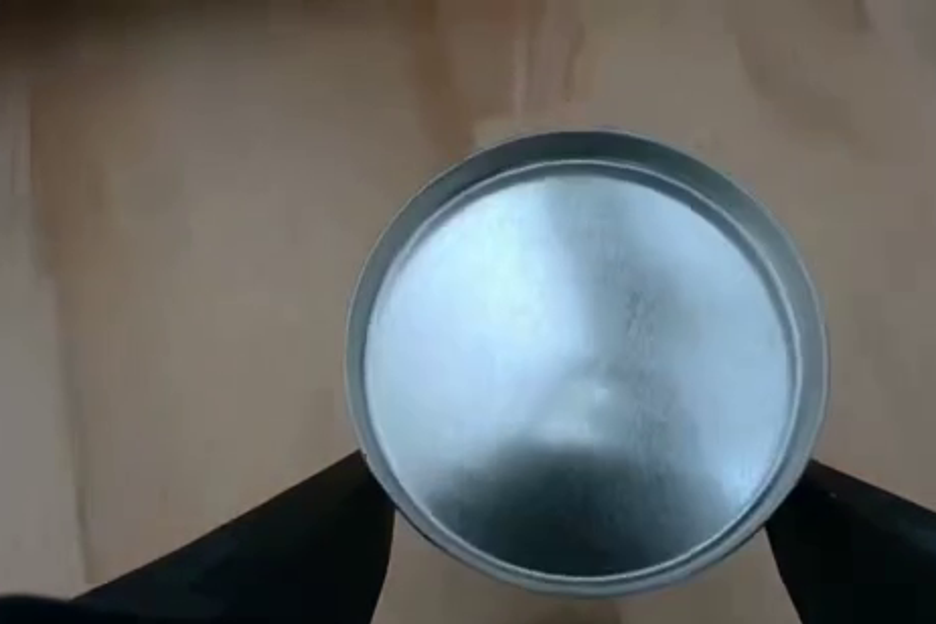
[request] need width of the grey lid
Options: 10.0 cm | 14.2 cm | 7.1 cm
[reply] 7.1 cm
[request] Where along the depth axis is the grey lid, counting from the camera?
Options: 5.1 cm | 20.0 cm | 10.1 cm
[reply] 10.1 cm
